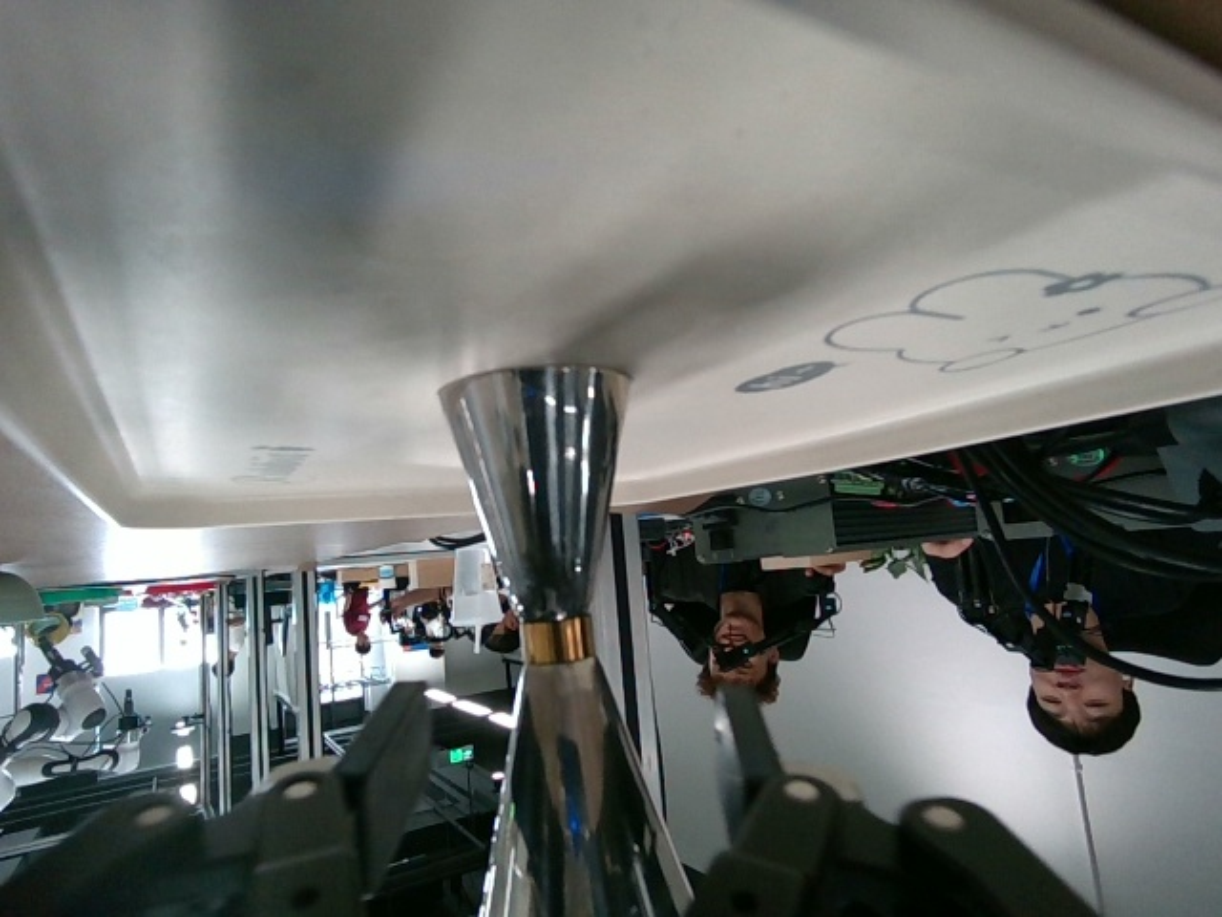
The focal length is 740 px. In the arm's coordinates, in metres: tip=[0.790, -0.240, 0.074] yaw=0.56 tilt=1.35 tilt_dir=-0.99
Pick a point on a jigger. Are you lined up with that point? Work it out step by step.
Jigger: at (541, 575)
Spot straight below the gripper: (538, 405)
Gap right in the image ≈ -0.002 m
Gap up in the image ≈ 0.020 m, ignoring height (the point only appears below the landing spot because of the viewpoint)
Image right, in the arm's axes = (cos(yaw), sin(yaw)) = (cos(0.56), sin(0.56)) = (0.847, 0.531)
Image up, in the arm's axes = (-sin(yaw), cos(yaw)) = (-0.531, 0.847)
Move = gap right * image right + gap up * image up = -0.002 * (0.847, 0.531) + 0.020 * (-0.531, 0.847) = (-0.012, 0.016) m
Goal = tip + move = (0.790, -0.240) + (-0.012, 0.016) = (0.778, -0.224) m
Length of the move = sqrt((-0.012)^2 + 0.016^2) = 0.02000 m
Lined up (within 0.02 m)? 0.02000 >= 0.02, so no
